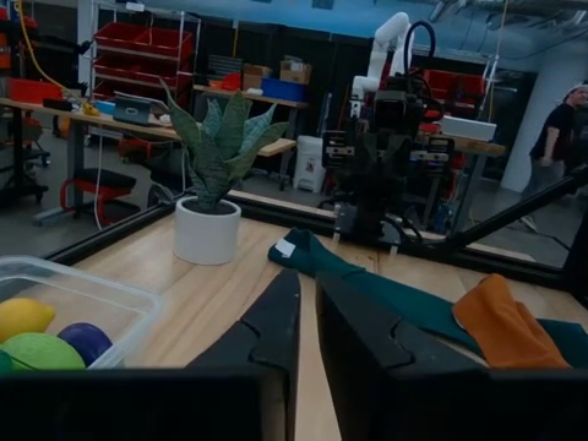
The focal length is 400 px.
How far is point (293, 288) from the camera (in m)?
0.094
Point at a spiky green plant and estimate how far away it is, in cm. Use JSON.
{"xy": [224, 142], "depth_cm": 55.1}
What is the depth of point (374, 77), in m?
2.425
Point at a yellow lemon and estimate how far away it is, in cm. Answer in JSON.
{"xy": [20, 316], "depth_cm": 33.6}
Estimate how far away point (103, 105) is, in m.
2.601
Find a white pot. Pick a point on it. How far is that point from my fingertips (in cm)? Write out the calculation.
Where the fingertips would meet: at (309, 293), depth: about 11.0 cm
White pot: at (205, 232), depth: about 56.2 cm
Forward = object depth - fingertip depth = 56.2 - 11.0 = 45.2 cm
Right of the fingertips: about -10.5 cm
Down from the fingertips: about -0.8 cm
Total distance = sqrt(forward^2 + right^2 + down^2) = sqrt(45.2^2 + (-10.5)^2 + (-0.8)^2) = 46.4 cm
